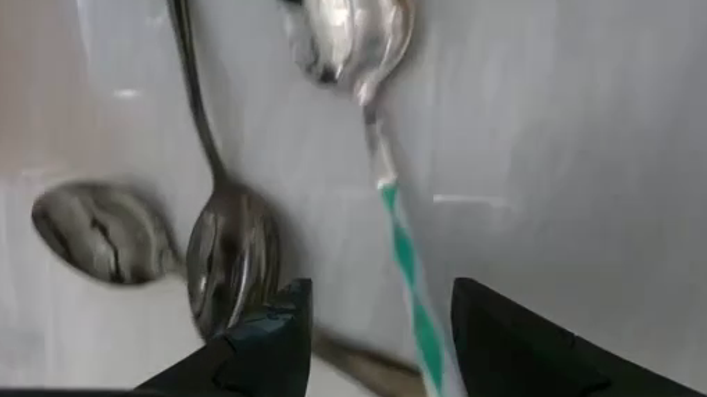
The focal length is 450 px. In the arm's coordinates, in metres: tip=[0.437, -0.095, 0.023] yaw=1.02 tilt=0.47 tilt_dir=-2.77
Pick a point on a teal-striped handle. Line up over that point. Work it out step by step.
Teal-striped handle: pixel (406, 256)
Where the gripper would land: (401, 287)
Offset right in the image ≈ 0.001 m
Offset up in the image ≈ 0.010 m
Image right, in the arm's axes = (cos(yaw), sin(yaw)) = (cos(1.02), sin(1.02)) = (0.523, 0.852)
Image up, in the arm's axes = (-sin(yaw), cos(yaw)) = (-0.852, 0.523)
Move = offset right × image right + offset up × image up = 0.001 × (0.523, 0.852) + 0.010 × (-0.852, 0.523) = (-0.008, 0.006) m
Target = tip + move = (0.437, -0.095) + (-0.008, 0.006) = (0.429, -0.089) m
Distance to move = √((-0.008)² + 0.006²) = 0.010 m
Already lined up (within 0.02 m)? 0.010 < 0.02, so yes
